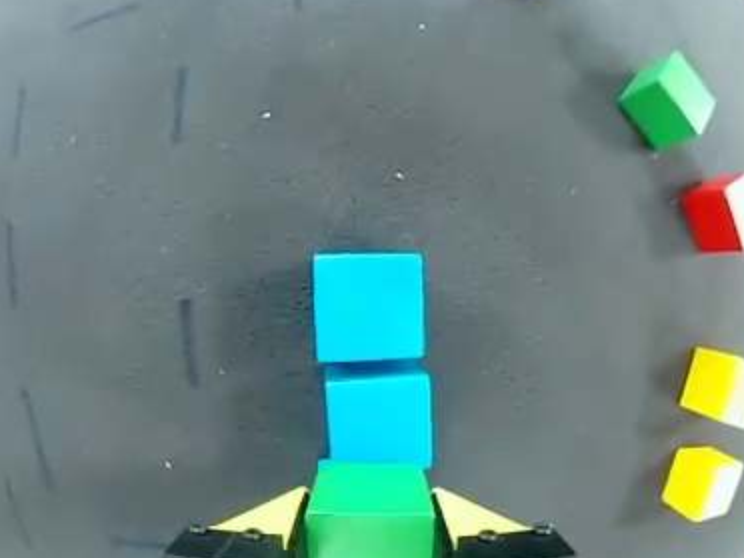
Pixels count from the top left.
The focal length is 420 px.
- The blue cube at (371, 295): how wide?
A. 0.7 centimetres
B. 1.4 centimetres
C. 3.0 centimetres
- C
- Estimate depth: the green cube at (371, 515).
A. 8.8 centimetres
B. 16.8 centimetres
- A
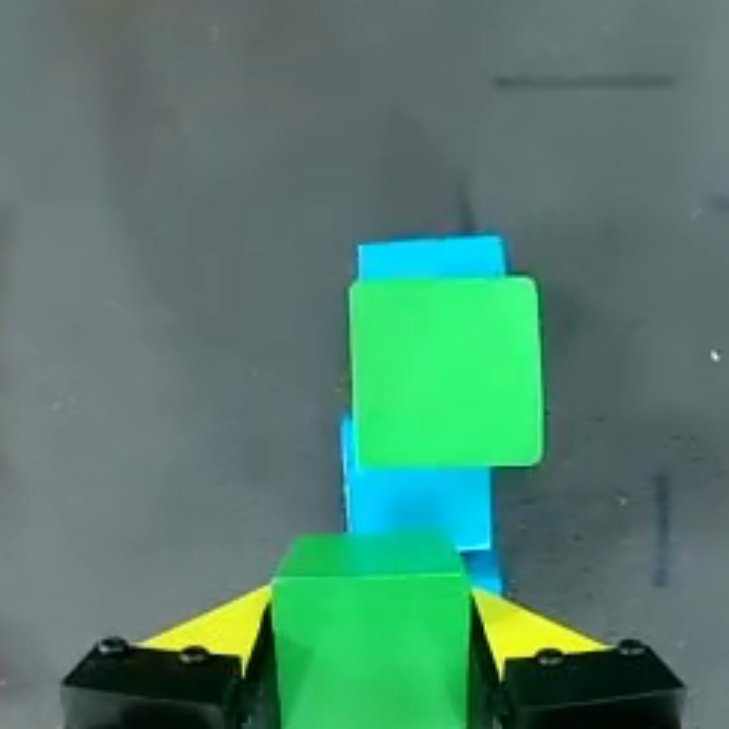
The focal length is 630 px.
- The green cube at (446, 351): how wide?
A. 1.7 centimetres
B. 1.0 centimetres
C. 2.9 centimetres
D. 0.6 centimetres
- C
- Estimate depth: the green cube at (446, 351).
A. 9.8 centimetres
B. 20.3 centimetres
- A
